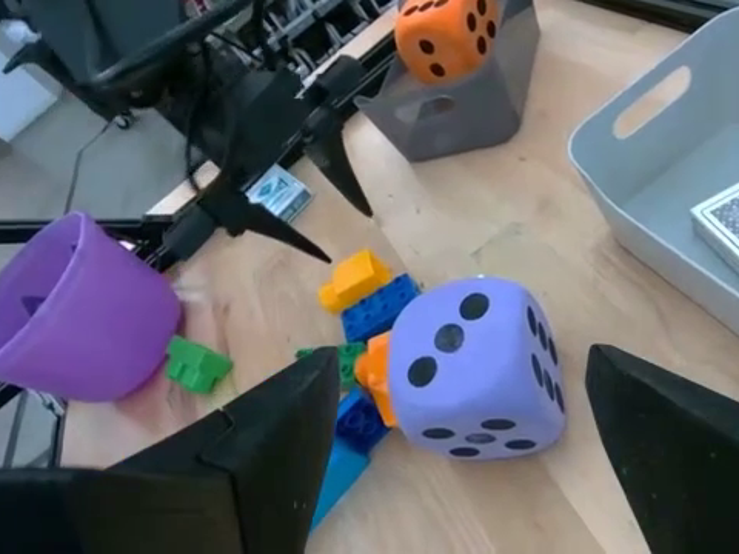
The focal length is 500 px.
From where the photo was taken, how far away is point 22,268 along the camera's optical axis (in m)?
0.559

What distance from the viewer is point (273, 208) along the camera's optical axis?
22.02 inches

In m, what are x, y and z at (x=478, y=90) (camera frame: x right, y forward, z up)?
(0.088, 0.394, 0.150)

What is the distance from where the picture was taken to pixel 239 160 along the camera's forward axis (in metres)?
0.313

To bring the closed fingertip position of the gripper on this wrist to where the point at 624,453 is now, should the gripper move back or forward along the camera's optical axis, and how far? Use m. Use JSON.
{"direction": "back", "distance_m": 0.023}

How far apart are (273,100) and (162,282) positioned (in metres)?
0.342

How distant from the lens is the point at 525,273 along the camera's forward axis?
0.350 metres

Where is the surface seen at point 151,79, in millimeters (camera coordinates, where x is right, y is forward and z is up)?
(-123, 293, 112)

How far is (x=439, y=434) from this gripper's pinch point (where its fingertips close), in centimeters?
16.2

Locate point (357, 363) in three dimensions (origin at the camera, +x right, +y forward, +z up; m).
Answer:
(-0.007, 0.350, -0.061)

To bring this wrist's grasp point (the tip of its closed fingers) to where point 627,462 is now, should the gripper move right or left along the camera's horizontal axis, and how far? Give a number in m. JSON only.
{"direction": "right", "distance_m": 0.026}

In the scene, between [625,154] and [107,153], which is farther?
[107,153]

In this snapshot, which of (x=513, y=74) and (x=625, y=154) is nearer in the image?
(x=625, y=154)

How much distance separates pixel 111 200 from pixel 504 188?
3.359 meters

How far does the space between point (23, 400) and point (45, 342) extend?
270.7cm

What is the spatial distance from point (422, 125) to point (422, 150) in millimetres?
33

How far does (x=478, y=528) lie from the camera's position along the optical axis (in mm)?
273

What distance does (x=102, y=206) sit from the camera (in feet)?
10.736

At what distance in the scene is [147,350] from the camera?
52.0cm

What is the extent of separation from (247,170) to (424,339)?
158mm

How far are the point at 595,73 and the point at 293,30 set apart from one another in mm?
1909

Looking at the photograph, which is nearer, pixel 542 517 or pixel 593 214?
pixel 542 517

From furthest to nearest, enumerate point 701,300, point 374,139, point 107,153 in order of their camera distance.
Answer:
point 107,153
point 374,139
point 701,300

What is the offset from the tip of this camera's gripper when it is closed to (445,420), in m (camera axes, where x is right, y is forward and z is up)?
(0.018, 0.134, -0.052)

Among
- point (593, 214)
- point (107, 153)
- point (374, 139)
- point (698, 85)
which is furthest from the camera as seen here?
point (107, 153)

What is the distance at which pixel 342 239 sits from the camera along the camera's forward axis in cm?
49.2

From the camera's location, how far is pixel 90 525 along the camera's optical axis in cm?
3.9
